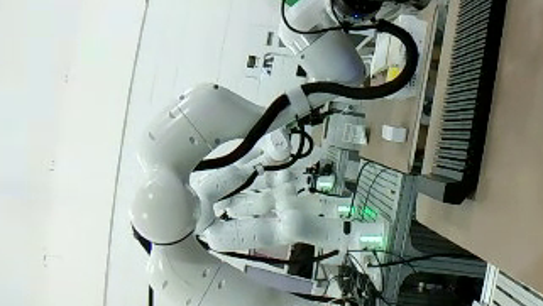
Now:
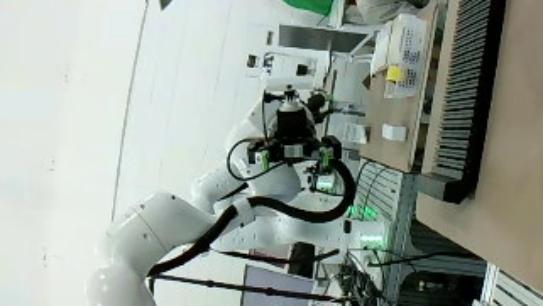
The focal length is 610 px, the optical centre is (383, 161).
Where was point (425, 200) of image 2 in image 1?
[425, 201]
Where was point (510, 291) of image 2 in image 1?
[509, 292]
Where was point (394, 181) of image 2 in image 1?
[394, 182]
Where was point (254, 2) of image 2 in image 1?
[254, 3]
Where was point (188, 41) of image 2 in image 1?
[188, 41]
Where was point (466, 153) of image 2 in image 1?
[466, 153]
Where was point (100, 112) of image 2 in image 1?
[100, 112]
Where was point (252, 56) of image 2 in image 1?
[252, 57]
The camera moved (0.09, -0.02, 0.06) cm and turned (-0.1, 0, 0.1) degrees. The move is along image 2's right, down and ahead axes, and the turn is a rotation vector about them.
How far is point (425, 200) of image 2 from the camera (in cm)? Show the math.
Same point in image 1: (425, 201)
Lens distortion: small
With the camera's turn undone = (425, 201) rotated by (0.1, 0, -0.1) degrees = (425, 200)
Disparity in x = 425 - 425 = 0 px, too small to triangulate
Depth ≈ 117.8 cm
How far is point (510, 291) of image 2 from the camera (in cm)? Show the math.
Same point in image 1: (509, 292)
Lens distortion: small
With the camera's turn undone = (509, 292) rotated by (0.1, 0, -0.1) degrees = (509, 291)
Disparity in x = 509 - 510 = -1 px, too small to triangulate
Depth ≈ 106.2 cm
